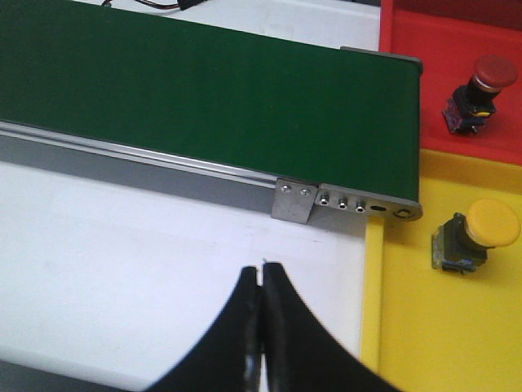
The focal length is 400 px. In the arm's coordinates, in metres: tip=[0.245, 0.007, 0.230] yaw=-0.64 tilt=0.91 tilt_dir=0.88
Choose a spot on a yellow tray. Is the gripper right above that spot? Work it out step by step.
Yellow tray: pixel (443, 331)
Where the gripper would land: (253, 382)
Gap right in the picture ≈ 0.154 m
Gap up in the picture ≈ 0.036 m
Picture right, in the arm's axes = (cos(yaw), sin(yaw)) = (cos(-0.64), sin(-0.64)) = (0.802, -0.597)
Picture up, in the arm's axes = (-sin(yaw), cos(yaw)) = (0.597, 0.802)
Move = gap right × picture right + gap up × picture up = 0.154 × (0.802, -0.597) + 0.036 × (0.597, 0.802) = (0.145, -0.063) m
Target = tip + move = (0.245, 0.007) + (0.145, -0.063) = (0.390, -0.056) m
Length of the move = √(0.145² + (-0.063)²) = 0.158 m
Lined up (within 0.02 m)? 0.158 ≥ 0.02, so no
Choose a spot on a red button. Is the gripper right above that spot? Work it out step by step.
Red button: pixel (495, 71)
Where the gripper would land: (253, 382)
Gap right in the picture ≈ 0.219 m
Gap up in the picture ≈ 0.243 m
Picture right, in the arm's axes = (cos(yaw), sin(yaw)) = (cos(-0.64), sin(-0.64)) = (0.802, -0.597)
Picture up, in the arm's axes = (-sin(yaw), cos(yaw)) = (0.597, 0.802)
Move = gap right × picture right + gap up × picture up = 0.219 × (0.802, -0.597) + 0.243 × (0.597, 0.802) = (0.321, 0.064) m
Target = tip + move = (0.245, 0.007) + (0.321, 0.064) = (0.566, 0.071) m
Length of the move = √(0.321² + 0.064²) = 0.327 m
Lined up (within 0.02 m)? 0.327 ≥ 0.02, so no
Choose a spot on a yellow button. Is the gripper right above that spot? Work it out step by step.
Yellow button: pixel (493, 224)
Where the gripper would land: (253, 382)
Gap right in the picture ≈ 0.174 m
Gap up in the picture ≈ 0.093 m
Picture right, in the arm's axes = (cos(yaw), sin(yaw)) = (cos(-0.64), sin(-0.64)) = (0.802, -0.597)
Picture up, in the arm's axes = (-sin(yaw), cos(yaw)) = (0.597, 0.802)
Move = gap right × picture right + gap up × picture up = 0.174 × (0.802, -0.597) + 0.093 × (0.597, 0.802) = (0.195, -0.029) m
Target = tip + move = (0.245, 0.007) + (0.195, -0.029) = (0.440, -0.022) m
Length of the move = √(0.195² + (-0.029)²) = 0.197 m
Lined up (within 0.02 m)? 0.197 ≥ 0.02, so no
